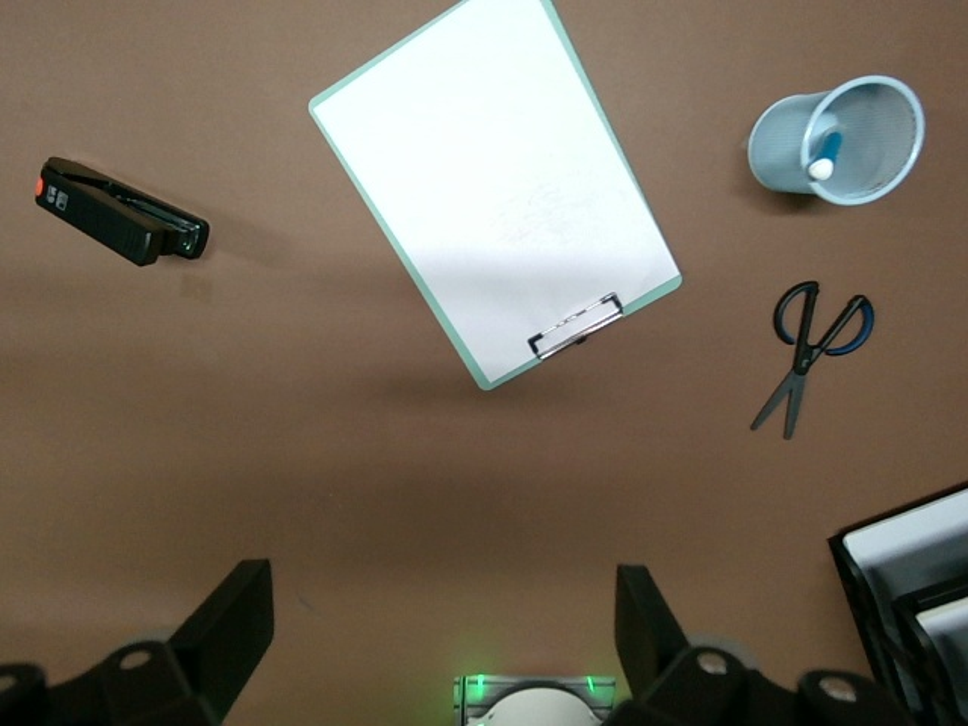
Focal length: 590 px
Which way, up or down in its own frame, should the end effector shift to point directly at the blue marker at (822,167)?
Up
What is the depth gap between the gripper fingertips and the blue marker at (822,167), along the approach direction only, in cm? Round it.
27 cm
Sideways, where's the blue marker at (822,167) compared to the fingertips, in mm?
Right 254 mm
